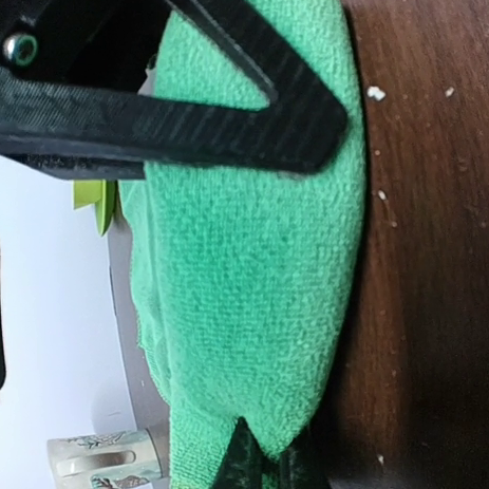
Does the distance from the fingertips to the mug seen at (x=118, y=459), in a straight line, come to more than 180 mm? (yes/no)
Yes.
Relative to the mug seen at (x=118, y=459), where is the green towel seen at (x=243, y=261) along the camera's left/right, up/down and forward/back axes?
Right 177 mm, up 257 mm, back 282 mm.
